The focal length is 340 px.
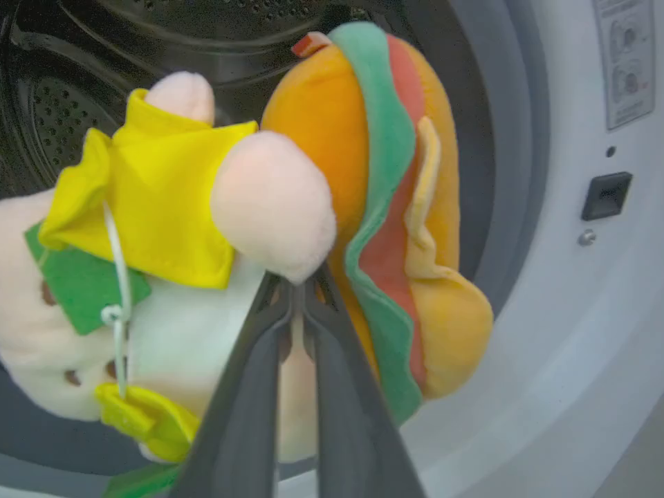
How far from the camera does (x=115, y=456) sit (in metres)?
0.204

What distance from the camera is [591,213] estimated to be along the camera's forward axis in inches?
6.61

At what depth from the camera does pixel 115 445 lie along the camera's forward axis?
0.211 metres

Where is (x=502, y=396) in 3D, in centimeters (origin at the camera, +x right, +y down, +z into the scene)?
(10.9, 9.5, 22.6)

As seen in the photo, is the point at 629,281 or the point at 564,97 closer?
the point at 564,97

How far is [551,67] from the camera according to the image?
13.1cm

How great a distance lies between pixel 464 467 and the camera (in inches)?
9.42

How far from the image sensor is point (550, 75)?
0.133m

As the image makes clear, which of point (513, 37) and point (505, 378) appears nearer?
point (513, 37)

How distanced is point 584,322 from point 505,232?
9.9 centimetres

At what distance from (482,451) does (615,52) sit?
0.238 m

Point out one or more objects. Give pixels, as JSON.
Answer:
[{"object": "grey rubber ring", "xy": [514, 138]}, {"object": "plush toy", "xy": [196, 228]}]

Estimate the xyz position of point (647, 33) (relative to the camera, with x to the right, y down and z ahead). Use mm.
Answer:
(123, -84, 131)

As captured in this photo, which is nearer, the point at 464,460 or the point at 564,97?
the point at 564,97

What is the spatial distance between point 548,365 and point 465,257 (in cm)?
10.7

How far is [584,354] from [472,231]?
0.119m

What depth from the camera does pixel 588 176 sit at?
0.158 meters

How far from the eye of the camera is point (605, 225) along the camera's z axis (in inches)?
6.88
